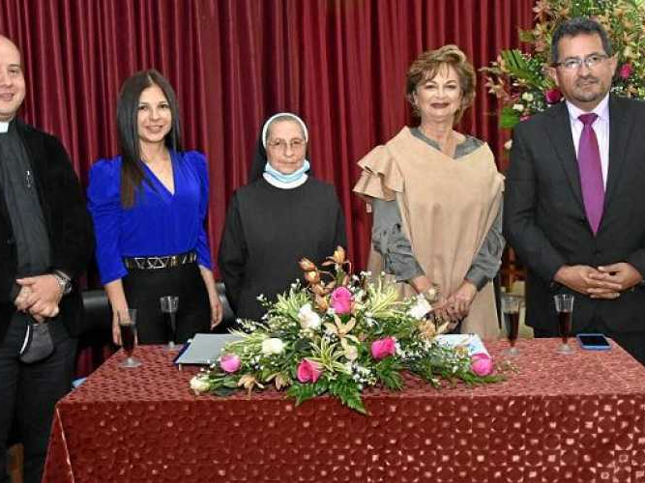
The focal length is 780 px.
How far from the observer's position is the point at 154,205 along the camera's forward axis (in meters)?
2.87

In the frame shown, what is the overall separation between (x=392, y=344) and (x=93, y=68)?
102 inches

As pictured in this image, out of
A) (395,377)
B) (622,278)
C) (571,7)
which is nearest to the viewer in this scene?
(395,377)

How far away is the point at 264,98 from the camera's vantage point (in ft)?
14.5

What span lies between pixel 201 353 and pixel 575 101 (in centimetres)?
160

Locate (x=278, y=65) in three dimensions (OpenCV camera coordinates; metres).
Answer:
(-0.24, -0.99, 4.35)

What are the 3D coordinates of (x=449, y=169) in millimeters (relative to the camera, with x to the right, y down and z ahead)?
(486, -277, 3013)

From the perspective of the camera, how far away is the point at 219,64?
4.23 meters

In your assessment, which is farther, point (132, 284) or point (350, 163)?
point (350, 163)

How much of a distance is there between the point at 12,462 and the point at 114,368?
5.04 ft

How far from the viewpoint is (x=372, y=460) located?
1.92m

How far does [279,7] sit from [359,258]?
5.16 feet

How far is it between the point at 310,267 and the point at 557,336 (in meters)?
1.31

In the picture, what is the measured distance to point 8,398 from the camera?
101 inches

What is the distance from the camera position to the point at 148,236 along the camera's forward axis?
287cm

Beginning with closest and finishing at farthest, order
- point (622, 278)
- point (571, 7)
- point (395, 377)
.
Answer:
point (395, 377) → point (622, 278) → point (571, 7)

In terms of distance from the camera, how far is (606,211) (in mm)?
2717

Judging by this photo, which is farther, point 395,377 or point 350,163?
point 350,163

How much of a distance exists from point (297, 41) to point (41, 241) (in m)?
2.34

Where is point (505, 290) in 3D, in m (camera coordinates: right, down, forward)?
(1.46, 0.39, 6.29)

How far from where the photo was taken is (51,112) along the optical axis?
374 cm

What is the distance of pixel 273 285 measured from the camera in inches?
115

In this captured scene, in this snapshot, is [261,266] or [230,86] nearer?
[261,266]
